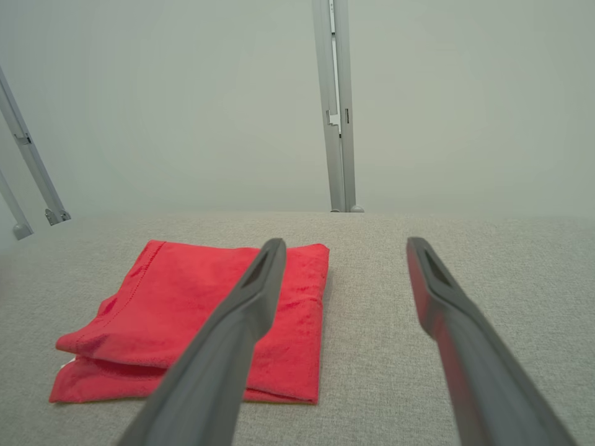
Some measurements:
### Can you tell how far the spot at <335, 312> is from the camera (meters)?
Its depth is about 0.301 m.

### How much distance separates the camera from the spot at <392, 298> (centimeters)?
It's 30.5 cm away.

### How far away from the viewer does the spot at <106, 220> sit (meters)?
Maybe 0.637 m.

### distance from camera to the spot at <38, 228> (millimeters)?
Depth: 1161 mm.

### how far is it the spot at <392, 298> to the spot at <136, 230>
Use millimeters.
Estimated: 455 mm.

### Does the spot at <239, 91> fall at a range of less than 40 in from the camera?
yes

